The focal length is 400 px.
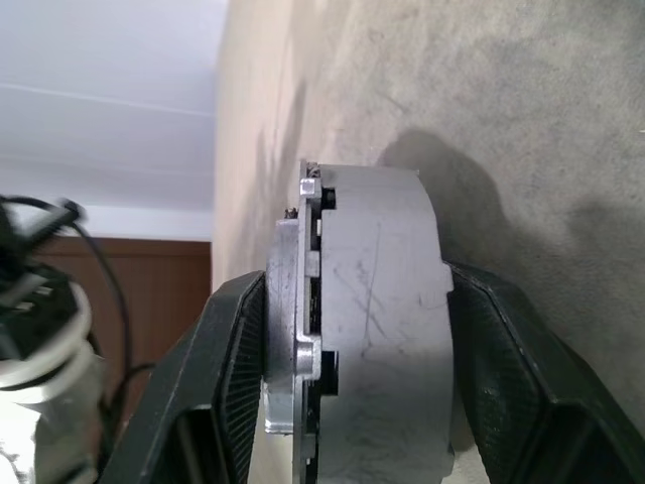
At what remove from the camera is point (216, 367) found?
63 millimetres

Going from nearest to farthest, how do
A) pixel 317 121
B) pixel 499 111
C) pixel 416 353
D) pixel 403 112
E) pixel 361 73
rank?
pixel 416 353 < pixel 499 111 < pixel 403 112 < pixel 361 73 < pixel 317 121

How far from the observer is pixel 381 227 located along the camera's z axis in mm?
84

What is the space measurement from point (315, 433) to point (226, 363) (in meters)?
0.02

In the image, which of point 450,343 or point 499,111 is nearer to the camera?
point 450,343

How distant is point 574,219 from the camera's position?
0.08m

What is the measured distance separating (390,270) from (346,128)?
0.12 m

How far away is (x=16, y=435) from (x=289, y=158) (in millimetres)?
237

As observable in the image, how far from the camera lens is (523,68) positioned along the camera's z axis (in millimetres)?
91

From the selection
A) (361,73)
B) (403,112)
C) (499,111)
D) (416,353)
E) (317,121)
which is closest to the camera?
(416,353)

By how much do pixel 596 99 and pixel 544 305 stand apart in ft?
0.14

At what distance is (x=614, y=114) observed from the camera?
0.07 m

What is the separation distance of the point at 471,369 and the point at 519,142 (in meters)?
0.05

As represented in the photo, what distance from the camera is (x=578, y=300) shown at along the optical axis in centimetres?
7.8

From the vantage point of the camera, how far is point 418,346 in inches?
2.91

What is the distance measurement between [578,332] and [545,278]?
1.2 centimetres

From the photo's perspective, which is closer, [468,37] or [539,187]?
[539,187]

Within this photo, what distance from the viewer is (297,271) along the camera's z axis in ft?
0.26

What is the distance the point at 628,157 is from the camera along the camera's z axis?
0.07m

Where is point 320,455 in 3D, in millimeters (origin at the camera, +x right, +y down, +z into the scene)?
(1, 39, 73)

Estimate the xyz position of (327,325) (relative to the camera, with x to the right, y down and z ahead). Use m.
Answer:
(0.002, 0.016, 0.075)

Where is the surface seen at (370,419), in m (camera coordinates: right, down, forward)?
(0.010, 0.032, 0.071)

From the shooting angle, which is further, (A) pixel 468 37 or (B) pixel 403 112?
(B) pixel 403 112
